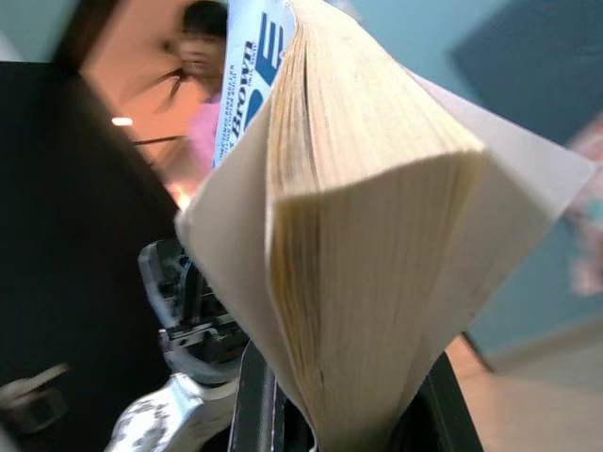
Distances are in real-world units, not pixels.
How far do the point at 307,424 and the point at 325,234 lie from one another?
0.035 metres

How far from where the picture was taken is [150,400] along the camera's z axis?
0.999 feet

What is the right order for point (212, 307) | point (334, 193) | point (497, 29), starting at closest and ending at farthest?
point (334, 193)
point (212, 307)
point (497, 29)

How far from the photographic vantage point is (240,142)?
0.201 ft

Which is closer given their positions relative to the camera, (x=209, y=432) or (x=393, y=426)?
(x=393, y=426)

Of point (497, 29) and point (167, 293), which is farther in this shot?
point (497, 29)

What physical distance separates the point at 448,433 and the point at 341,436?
0.017 metres

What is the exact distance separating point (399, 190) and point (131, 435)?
0.332 m

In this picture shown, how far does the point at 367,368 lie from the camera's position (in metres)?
0.060

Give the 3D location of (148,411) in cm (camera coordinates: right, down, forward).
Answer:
(-11.9, 15.1, 29.9)

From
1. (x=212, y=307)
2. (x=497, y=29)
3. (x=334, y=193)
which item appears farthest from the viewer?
(x=497, y=29)

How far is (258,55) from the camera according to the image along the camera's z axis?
0.152 meters

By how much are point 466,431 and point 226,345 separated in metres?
0.210

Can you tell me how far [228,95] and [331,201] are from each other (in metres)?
0.147

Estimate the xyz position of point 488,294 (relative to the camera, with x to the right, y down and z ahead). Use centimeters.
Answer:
(3.1, 1.2, 6.3)

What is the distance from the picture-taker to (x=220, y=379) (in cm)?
26.4

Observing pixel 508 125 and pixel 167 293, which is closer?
pixel 508 125

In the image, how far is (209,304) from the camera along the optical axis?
0.807ft

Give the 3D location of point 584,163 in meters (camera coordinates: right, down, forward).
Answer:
(0.045, -0.009, 0.061)

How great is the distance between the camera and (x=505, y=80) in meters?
0.921

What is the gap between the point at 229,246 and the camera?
0.191ft

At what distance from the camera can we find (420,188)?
0.172ft
